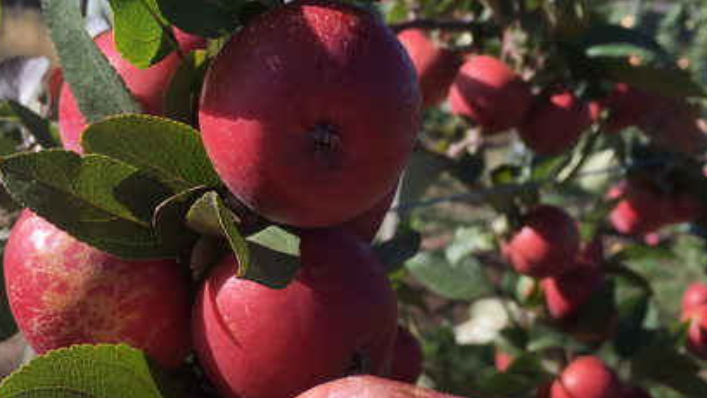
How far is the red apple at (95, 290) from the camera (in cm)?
17.6
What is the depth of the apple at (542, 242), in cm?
44.1
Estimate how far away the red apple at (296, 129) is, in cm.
15.9
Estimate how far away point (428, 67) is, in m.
0.407
